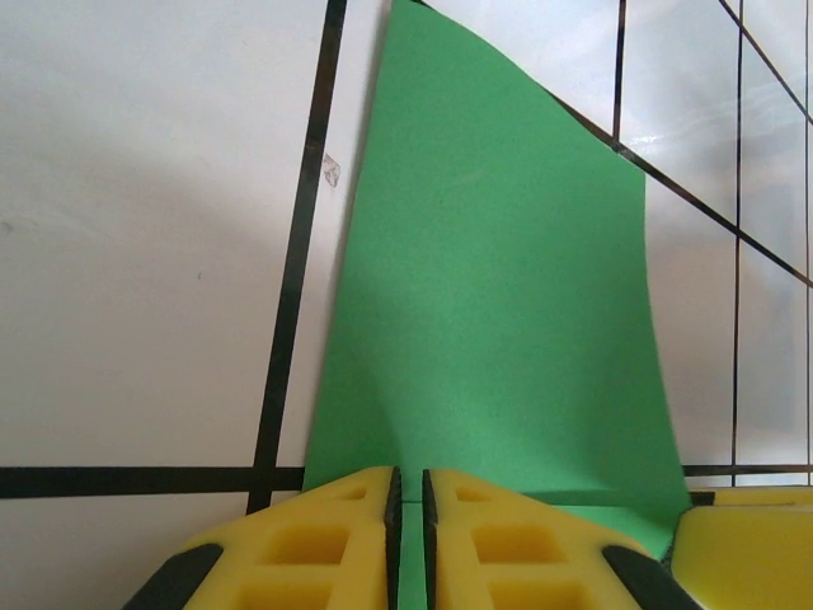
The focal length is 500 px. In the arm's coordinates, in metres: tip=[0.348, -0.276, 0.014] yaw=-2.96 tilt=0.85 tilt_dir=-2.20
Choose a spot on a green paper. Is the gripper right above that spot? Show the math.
Green paper: pixel (492, 355)
Going straight down, the gripper lands at: (398, 486)
Error right in the image: about 0.026 m
Error up in the image: about 0.025 m
Image right, in the arm's axes = (cos(yaw), sin(yaw)) = (cos(-2.96), sin(-2.96)) = (-0.984, -0.181)
Image up, in the arm's axes = (-sin(yaw), cos(yaw)) = (0.181, -0.984)
Move = error right * image right + error up * image up = 0.026 * (-0.984, -0.181) + 0.025 * (0.181, -0.984) = (-0.021, -0.029) m
Goal = tip + move = (0.348, -0.276) + (-0.021, -0.029) = (0.327, -0.305) m
Distance to move = sqrt((-0.021)^2 + (-0.029)^2) = 0.036 m
Lined up (within 0.02 m)? 0.036 >= 0.02, so no
